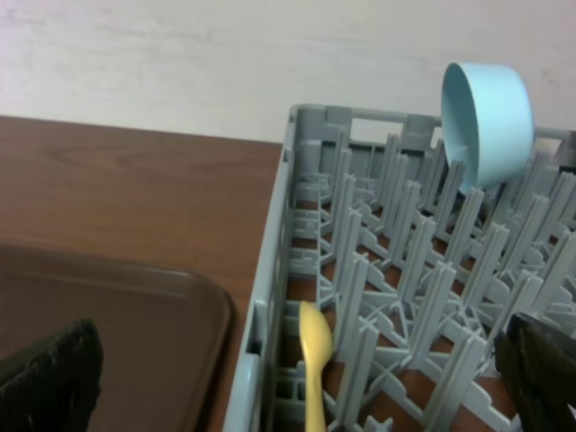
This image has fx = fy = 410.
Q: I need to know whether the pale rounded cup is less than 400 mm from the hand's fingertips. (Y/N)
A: Y
